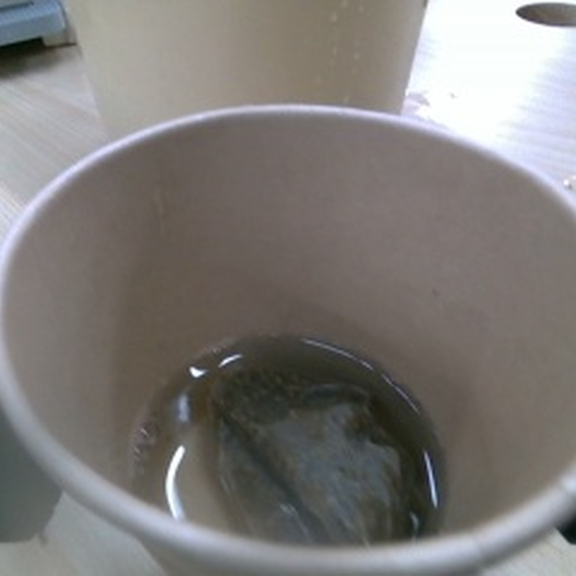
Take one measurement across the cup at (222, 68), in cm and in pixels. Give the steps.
Actual size ~ 12.2 cm
Edge pixels: (87, 68), (409, 68)
Size in the image = 409 - 87 = 322 px
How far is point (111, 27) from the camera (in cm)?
17.4
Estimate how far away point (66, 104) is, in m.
0.285
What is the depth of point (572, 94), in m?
0.259
